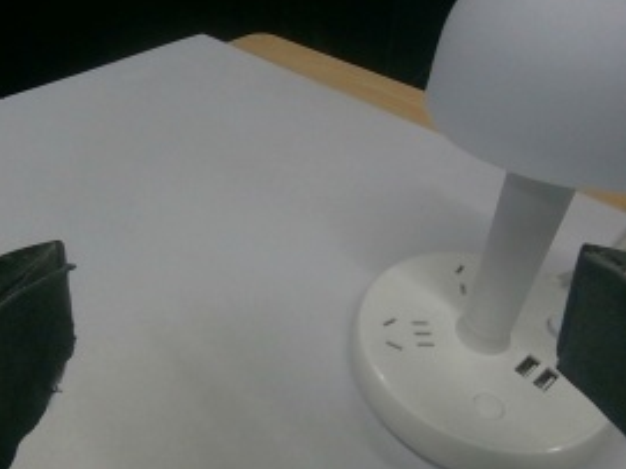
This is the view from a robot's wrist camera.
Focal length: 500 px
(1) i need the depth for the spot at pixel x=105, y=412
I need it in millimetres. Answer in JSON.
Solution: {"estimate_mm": 232}
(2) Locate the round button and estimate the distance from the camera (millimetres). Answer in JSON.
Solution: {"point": [486, 405], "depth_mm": 217}
